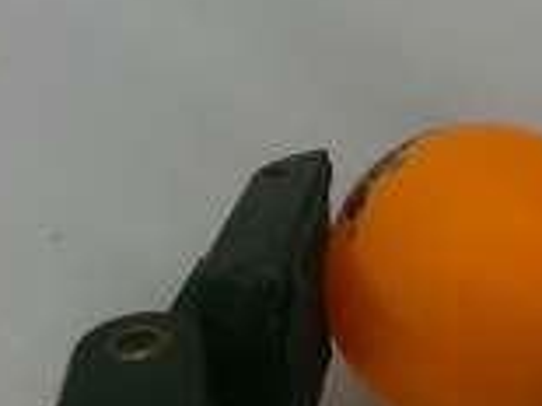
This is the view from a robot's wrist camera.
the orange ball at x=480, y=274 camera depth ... 7.1 cm.
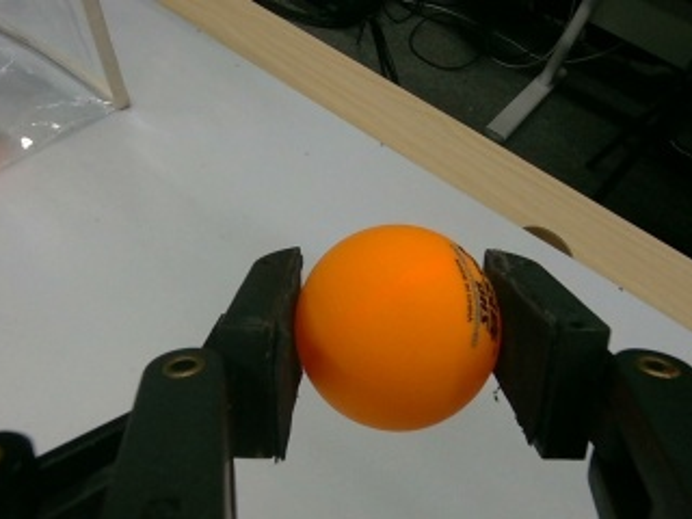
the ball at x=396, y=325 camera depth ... 6.6 cm.
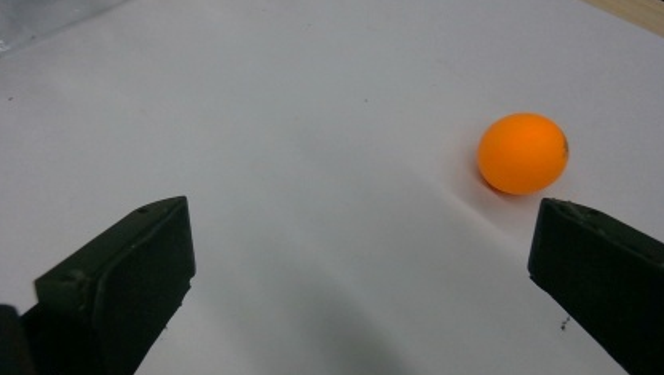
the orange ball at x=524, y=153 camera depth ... 15.6 cm.
